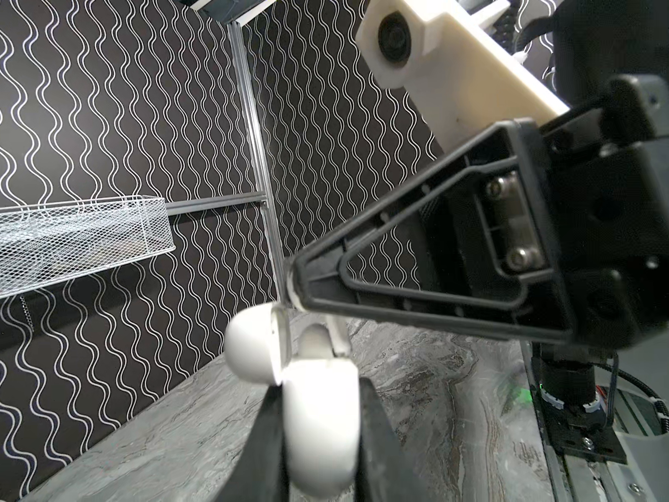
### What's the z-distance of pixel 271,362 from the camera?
7.2 centimetres

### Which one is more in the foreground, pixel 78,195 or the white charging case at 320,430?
the white charging case at 320,430

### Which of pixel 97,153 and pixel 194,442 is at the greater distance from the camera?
pixel 97,153

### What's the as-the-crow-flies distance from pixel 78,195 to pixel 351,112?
68.2 centimetres

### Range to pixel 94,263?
45.9 centimetres

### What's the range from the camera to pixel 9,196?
46.9 centimetres

